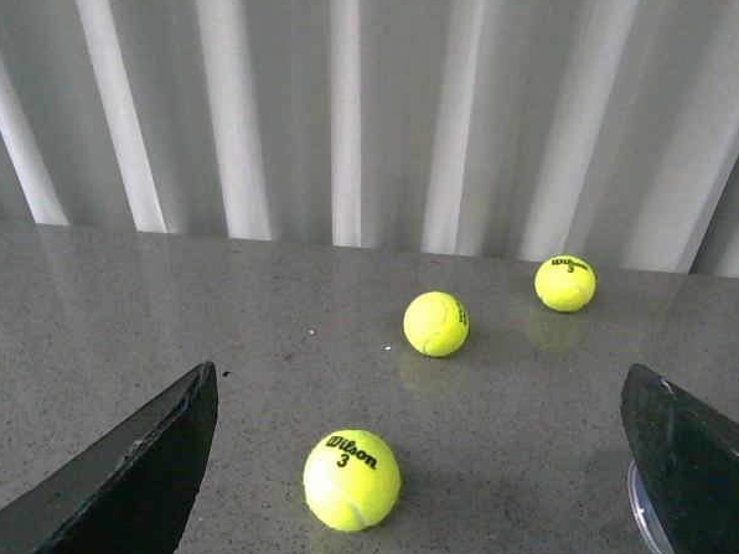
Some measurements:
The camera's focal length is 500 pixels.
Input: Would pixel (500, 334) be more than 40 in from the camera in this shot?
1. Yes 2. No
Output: 2. No
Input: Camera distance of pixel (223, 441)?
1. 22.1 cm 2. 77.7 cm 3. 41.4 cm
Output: 3. 41.4 cm
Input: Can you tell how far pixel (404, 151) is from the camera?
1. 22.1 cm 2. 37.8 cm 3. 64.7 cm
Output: 3. 64.7 cm
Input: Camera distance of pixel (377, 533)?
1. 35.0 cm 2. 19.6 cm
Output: 1. 35.0 cm
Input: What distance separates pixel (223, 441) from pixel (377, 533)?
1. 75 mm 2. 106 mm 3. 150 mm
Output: 3. 150 mm
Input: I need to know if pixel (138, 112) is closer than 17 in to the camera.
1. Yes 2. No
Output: 2. No
